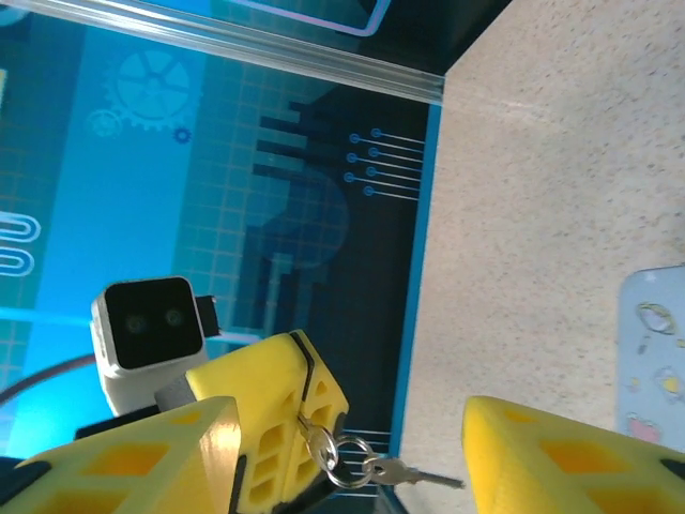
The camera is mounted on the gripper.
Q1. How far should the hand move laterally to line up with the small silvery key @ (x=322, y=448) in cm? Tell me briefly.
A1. 0.9 cm to the left or so.

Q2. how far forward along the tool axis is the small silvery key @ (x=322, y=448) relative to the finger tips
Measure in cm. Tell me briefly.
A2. About 2.9 cm along the axis.

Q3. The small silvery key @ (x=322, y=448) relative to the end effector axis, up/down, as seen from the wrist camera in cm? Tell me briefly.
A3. Move 4.6 cm down.

